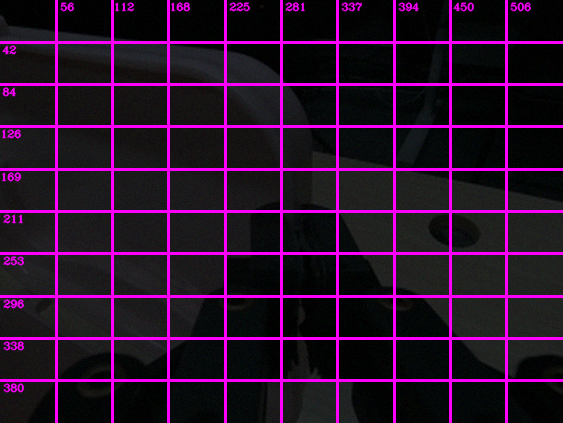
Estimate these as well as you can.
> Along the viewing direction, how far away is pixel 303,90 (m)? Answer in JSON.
{"estimate_m": 1.99}
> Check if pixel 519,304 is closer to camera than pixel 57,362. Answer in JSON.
{"estimate": false}
